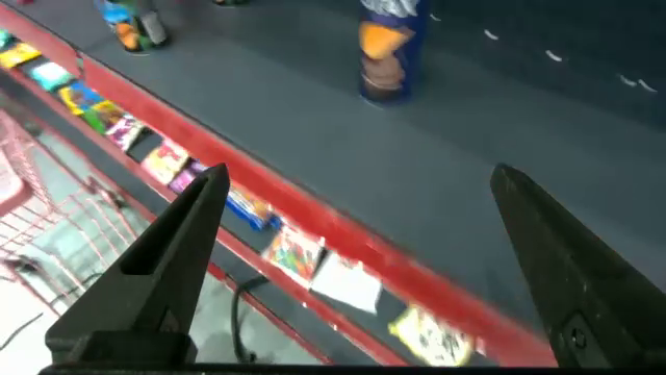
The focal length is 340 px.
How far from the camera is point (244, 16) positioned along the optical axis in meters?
0.522

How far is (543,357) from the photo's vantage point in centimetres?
25.2

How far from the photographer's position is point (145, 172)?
882mm

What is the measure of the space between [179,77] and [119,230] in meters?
1.147

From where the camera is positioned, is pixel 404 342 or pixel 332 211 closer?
pixel 332 211

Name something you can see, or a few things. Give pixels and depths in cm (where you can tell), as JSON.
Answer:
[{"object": "pink wire cart", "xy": [43, 218]}, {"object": "matching blue can", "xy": [387, 47], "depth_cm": 32.6}]

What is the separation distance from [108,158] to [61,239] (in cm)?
36.1

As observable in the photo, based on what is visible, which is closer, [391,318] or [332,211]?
[332,211]

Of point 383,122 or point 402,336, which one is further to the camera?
point 402,336

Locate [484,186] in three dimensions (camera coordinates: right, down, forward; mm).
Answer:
(146, -4, 329)

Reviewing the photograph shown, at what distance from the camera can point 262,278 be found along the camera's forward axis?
3.649ft

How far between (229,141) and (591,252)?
13.77 inches

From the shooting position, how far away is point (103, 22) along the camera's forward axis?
53.0 centimetres

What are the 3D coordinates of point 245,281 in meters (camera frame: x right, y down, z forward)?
(-0.286, 0.296, 1.114)

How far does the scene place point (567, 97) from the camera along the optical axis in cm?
39.1

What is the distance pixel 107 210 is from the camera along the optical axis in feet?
4.496

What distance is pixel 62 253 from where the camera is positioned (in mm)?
1311

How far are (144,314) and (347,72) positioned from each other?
0.409m
